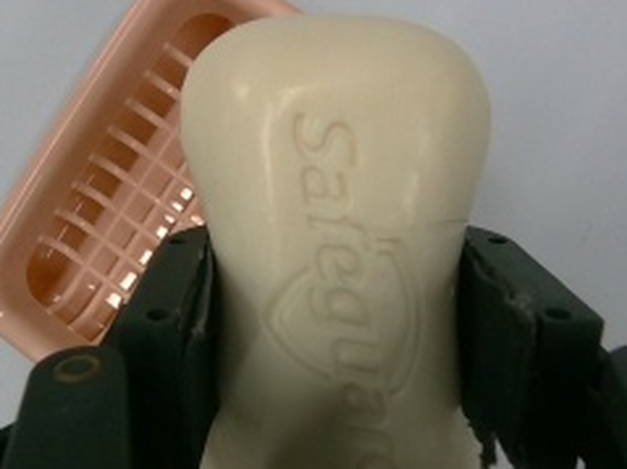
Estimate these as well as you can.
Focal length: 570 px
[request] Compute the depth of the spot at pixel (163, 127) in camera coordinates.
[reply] 0.170 m
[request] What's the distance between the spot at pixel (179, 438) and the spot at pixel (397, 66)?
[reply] 0.058 m
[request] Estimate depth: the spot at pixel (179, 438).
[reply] 0.072 m
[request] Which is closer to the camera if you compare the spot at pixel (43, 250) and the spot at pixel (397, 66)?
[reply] The spot at pixel (397, 66)
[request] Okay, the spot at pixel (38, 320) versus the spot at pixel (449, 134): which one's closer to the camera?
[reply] The spot at pixel (449, 134)
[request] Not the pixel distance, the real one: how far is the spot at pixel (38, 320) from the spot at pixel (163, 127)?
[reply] 0.069 m
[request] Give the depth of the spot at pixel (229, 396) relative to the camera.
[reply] 0.087 m
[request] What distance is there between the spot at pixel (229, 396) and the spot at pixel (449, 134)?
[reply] 0.051 m
